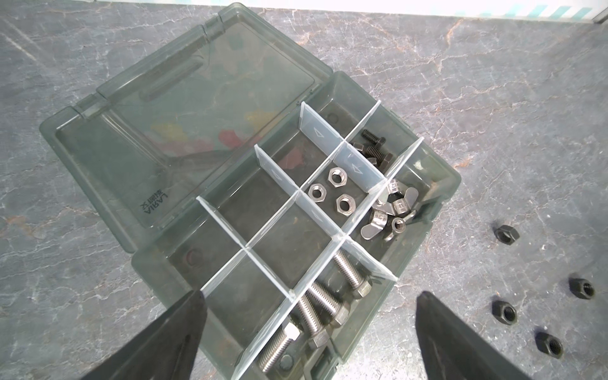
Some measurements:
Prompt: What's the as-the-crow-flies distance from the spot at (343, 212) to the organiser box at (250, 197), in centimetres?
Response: 11.4 centimetres

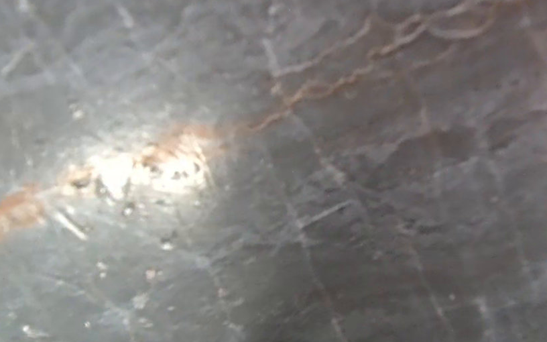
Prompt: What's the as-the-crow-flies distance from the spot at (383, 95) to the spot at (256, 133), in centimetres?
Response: 2.0 centimetres

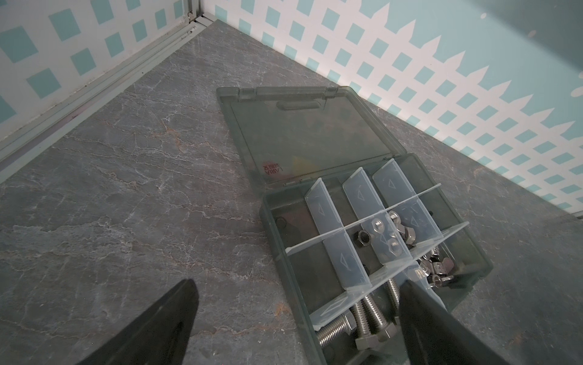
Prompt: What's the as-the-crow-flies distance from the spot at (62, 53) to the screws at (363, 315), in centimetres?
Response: 50.5 centimetres

